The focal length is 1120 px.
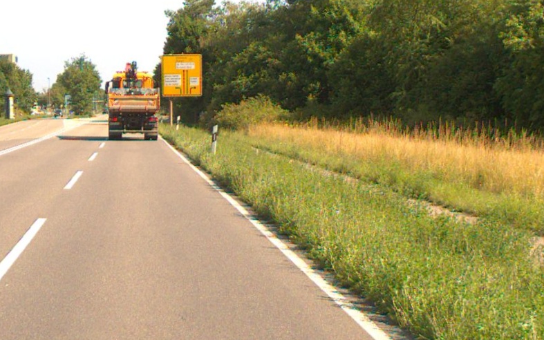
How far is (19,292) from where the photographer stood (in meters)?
9.14

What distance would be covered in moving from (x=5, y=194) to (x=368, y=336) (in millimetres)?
12562

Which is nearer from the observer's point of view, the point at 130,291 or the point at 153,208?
the point at 130,291

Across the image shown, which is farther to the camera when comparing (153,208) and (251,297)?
(153,208)

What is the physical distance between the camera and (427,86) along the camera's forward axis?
60.7m

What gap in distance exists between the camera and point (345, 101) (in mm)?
66302

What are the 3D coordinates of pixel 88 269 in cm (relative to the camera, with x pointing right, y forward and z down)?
(-175, 1058, 91)

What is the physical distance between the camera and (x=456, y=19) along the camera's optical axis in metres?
59.7

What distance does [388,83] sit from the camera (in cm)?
6456

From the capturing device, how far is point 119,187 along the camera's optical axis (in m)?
21.4

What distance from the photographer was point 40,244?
40.5 ft

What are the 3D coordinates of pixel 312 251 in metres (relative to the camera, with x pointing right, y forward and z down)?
(0.42, 11.91, 0.82)

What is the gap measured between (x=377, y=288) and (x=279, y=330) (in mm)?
1696

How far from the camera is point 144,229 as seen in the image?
14.1 m

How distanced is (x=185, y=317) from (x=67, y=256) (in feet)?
11.4

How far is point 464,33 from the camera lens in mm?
60689

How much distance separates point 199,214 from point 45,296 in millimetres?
7420

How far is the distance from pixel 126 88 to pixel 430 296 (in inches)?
1982

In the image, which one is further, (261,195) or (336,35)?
(336,35)

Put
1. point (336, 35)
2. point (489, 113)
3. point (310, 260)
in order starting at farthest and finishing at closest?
point (336, 35)
point (489, 113)
point (310, 260)

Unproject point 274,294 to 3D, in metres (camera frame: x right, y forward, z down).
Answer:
(0.01, 9.50, 0.99)

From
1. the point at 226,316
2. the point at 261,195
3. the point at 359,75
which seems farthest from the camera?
the point at 359,75

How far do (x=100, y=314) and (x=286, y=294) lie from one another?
6.19 feet
